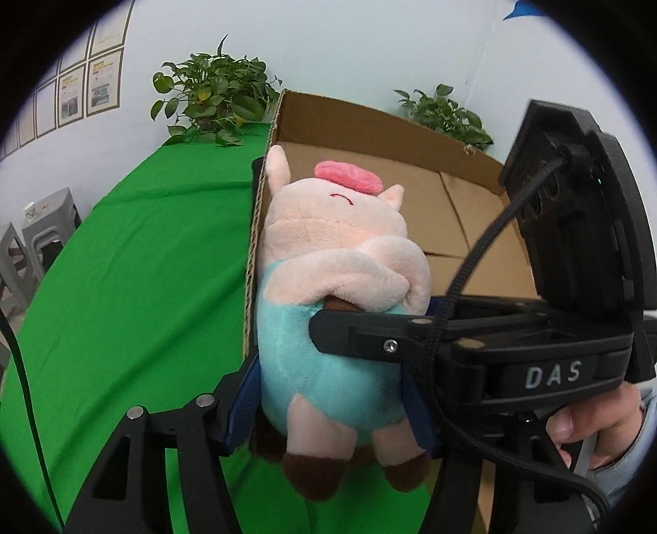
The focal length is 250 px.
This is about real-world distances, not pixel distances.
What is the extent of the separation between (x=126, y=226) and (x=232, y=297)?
232 mm

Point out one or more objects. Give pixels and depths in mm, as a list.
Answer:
- open cardboard box (411, 136): 293 mm
- leafy potted plant (214, 99): 566 mm
- pig (301, 349): 96 mm

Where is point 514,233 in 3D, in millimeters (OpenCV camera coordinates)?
(328, -91, 358)

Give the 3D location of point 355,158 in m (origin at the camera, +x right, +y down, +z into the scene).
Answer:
(0.032, -0.165, 0.303)

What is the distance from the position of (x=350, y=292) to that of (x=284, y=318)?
0.028 meters

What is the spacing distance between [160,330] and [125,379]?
2.42 inches

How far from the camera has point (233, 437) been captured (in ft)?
0.215

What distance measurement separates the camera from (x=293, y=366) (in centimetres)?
9.5

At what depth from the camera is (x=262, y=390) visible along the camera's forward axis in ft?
0.333

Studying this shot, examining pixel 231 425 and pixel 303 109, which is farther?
pixel 303 109

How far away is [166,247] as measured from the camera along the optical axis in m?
0.274

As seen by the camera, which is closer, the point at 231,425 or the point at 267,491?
the point at 231,425

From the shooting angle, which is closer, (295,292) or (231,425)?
(231,425)

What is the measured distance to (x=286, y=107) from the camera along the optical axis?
0.241m

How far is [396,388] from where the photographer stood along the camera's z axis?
9.5 centimetres

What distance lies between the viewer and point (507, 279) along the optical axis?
29.8 centimetres

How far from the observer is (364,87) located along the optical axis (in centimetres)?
86.1

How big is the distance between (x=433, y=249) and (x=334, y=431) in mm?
242
